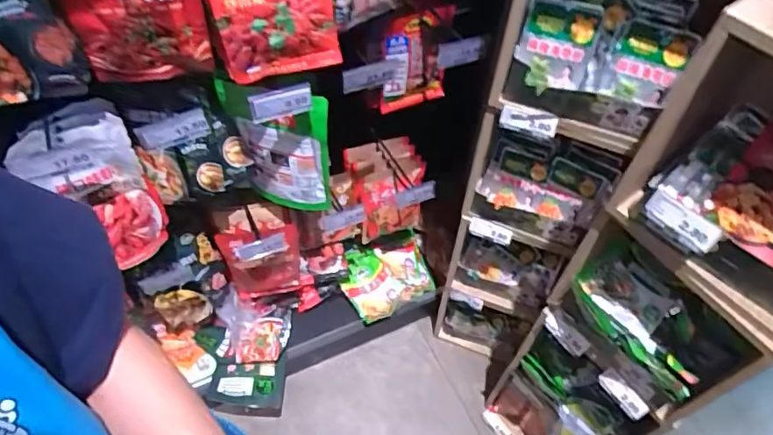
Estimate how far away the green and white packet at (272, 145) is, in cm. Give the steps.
Opposite edges: (294, 83), (294, 210)
True size ≈ 25.2 cm
Size in the image = 210 - 83 = 127 px
Focal length ≈ 510 px
Depth = focal length × true size / size in the image = 510 × 25.2 / 127 = 101.2 cm
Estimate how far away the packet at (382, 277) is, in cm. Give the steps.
Opposite edges: (341, 291), (427, 263)
True size ≈ 27.4 cm
Size in the image = √((427 - 341)² + (291 - 263)²) = 90 px
Depth = focal length × true size / size in the image = 510 × 27.4 / 90 = 155.3 cm
